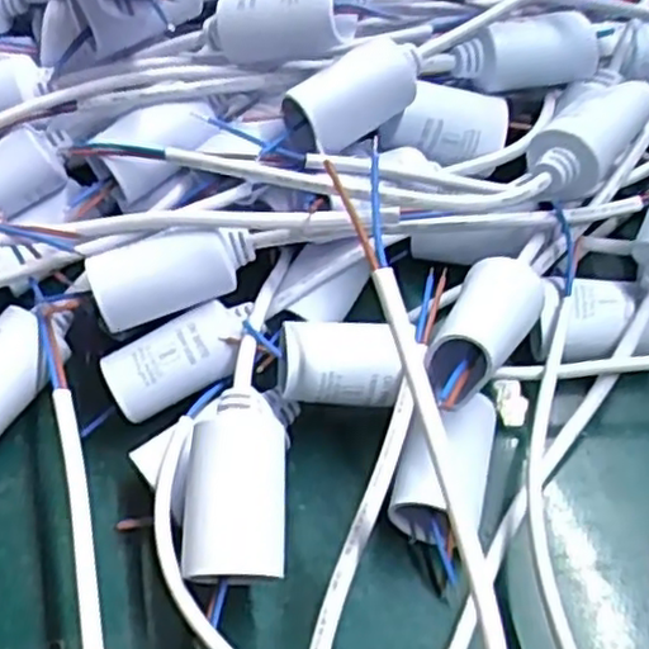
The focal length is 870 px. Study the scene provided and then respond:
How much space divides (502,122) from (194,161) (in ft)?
0.37

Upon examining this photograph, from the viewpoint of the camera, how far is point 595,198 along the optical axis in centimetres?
29.6

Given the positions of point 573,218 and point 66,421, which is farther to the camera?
point 573,218

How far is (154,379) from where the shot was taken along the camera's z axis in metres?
0.27

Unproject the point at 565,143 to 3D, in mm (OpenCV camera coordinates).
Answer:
(77, -58, 276)

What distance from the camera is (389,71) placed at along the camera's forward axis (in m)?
0.28

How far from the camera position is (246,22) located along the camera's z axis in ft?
0.93

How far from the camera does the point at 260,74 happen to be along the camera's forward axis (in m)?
0.29

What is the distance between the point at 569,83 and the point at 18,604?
259mm

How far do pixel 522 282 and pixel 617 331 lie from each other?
0.139 ft

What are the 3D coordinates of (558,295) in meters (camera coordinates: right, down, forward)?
(0.078, -0.010, 0.290)

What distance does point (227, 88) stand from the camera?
0.29 m

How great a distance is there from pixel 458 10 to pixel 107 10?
4.87 inches

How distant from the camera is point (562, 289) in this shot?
29.1 centimetres

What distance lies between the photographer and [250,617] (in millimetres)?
252

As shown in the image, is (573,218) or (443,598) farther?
(573,218)

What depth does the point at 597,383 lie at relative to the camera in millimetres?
277

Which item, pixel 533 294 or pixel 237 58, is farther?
pixel 237 58

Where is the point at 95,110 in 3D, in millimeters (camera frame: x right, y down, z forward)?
(-79, -74, 297)

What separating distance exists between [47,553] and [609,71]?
0.847ft

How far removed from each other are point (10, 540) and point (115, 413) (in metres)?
0.05
